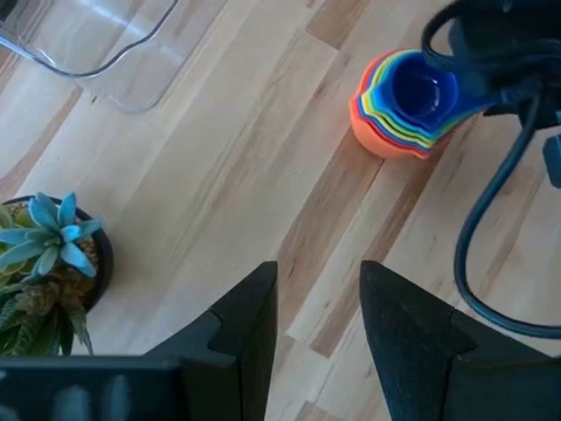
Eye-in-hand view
[INFO] lateral correction for the cups @ (402, 103): 77 millimeters to the right
[INFO] EE-frame vertical error the cups @ (402, 103): 36 millimeters up
[INFO] hand lateral shift for the small plant @ (23, 275): 186 millimeters to the left
[INFO] forward gripper travel left to the cups @ (402, 103): 206 millimeters
[INFO] remaining stroke from the gripper tips to the small plant @ (23, 275): 122 millimeters
